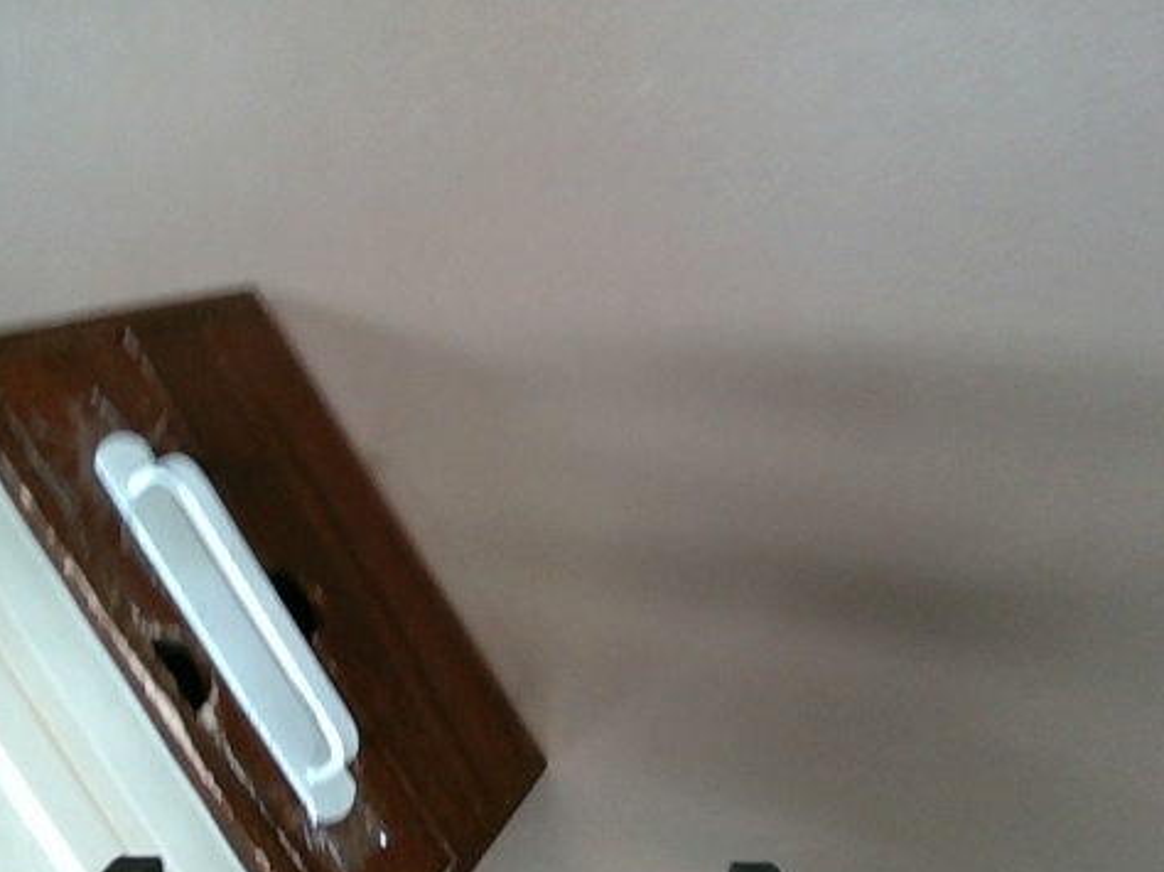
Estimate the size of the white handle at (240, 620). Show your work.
Actual size ≈ 20.6 cm
Opposite edges: (123, 433), (353, 800)
Apparent size = sqrt((353 - 123)^2 + (800 - 433)^2) = 433 px
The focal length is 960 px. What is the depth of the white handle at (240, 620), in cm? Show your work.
Distance = focal length * actual size / apparent size = 960 * 20.6 / 433 = 45.7 cm
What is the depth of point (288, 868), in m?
0.43
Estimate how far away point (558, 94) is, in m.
0.46
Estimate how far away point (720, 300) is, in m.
0.47
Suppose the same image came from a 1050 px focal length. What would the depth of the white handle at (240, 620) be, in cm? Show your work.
Distance = focal length * actual size / apparent size = 1050 * 20.6 / 433 = 50.0 cm
